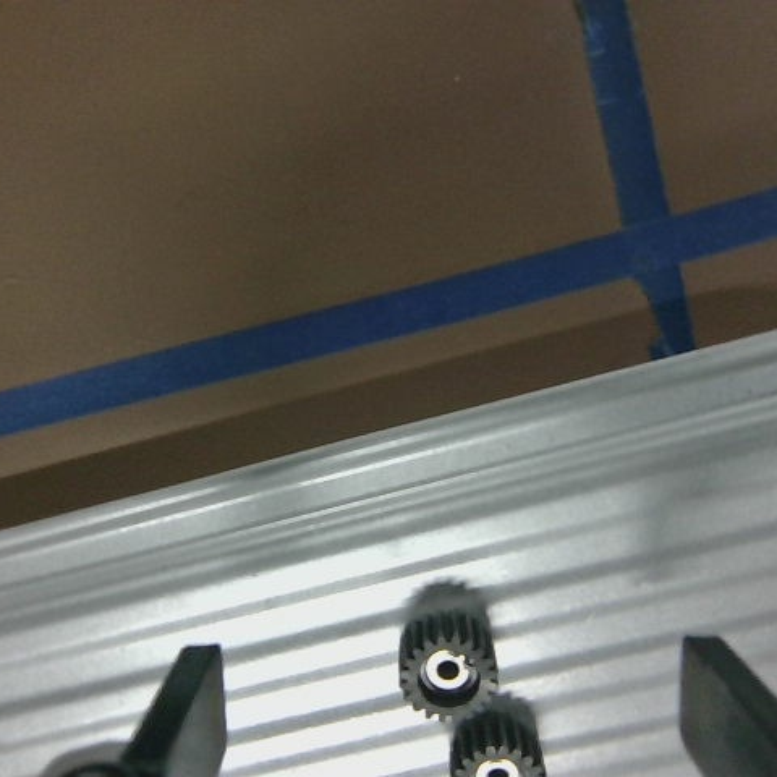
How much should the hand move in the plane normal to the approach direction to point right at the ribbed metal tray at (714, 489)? Right by 5.8 centimeters, then up by 3.6 centimeters
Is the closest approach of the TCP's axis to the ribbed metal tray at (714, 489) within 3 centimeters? No
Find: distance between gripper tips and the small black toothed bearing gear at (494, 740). About 2.2 centimeters
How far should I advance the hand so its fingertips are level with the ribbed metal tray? About 0.6 centimeters
